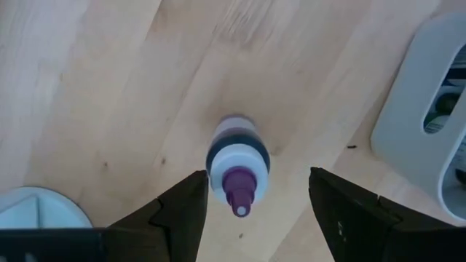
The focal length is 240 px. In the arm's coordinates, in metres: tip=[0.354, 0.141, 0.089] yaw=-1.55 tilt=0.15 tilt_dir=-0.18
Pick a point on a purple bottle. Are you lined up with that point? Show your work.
Purple bottle: at (239, 160)
Going straight down, the gripper lands at: (256, 174)
Error right in the picture: about -0.008 m
Error up in the picture: about 0.011 m
Picture right, in the arm's axes = (cos(yaw), sin(yaw)) = (cos(-1.55), sin(-1.55)) = (0.021, -1.000)
Picture up, in the arm's axes = (-sin(yaw), cos(yaw)) = (1.000, 0.021)
Move = error right * picture right + error up * picture up = -0.008 * (0.021, -1.000) + 0.011 * (1.000, 0.021) = (0.011, 0.008) m
Target = tip + move = (0.354, 0.141) + (0.011, 0.008) = (0.365, 0.149) m
Length of the move = sqrt(0.011^2 + 0.008^2) = 0.014 m
Lined up (within 0.02 m)? 0.014 < 0.02, so yes
